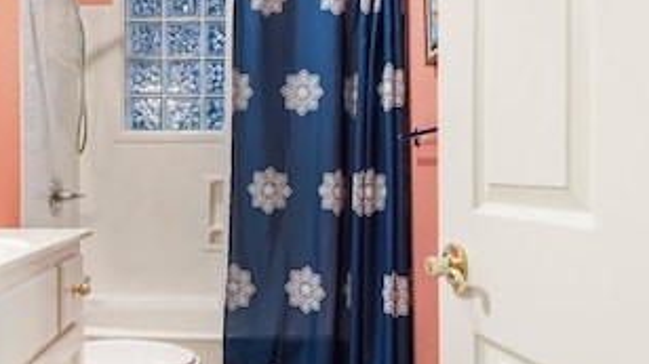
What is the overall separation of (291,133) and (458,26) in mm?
1500

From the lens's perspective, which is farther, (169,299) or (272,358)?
(169,299)

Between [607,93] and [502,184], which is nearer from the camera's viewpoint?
[607,93]

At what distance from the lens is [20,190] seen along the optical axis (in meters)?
2.20

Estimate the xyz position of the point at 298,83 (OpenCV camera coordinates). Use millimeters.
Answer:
(-111, -385, 2502)

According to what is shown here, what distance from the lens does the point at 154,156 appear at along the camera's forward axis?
316 centimetres

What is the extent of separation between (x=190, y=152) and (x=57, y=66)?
814 millimetres

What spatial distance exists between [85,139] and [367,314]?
1626mm

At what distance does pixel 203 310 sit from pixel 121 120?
1025mm

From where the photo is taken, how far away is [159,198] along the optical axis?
10.4 feet

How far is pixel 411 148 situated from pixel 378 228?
321 millimetres

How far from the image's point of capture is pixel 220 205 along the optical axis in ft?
10.6

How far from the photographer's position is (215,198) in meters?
3.20

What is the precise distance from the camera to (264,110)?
2483mm

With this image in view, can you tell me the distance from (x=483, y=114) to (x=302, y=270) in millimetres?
1603

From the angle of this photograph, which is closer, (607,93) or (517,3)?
(607,93)

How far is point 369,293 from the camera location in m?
2.46

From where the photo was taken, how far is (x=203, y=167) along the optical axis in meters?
3.19

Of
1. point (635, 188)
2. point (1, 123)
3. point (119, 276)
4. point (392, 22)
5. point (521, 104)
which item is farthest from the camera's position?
point (119, 276)

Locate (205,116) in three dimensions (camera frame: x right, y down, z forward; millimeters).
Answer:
(-619, -336, 3256)

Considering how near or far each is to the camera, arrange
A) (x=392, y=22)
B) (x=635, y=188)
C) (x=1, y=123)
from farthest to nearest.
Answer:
(x=392, y=22) → (x=1, y=123) → (x=635, y=188)

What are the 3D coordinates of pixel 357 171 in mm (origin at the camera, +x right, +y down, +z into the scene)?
(109, -41, 2443)

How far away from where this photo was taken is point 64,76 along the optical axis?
270 cm
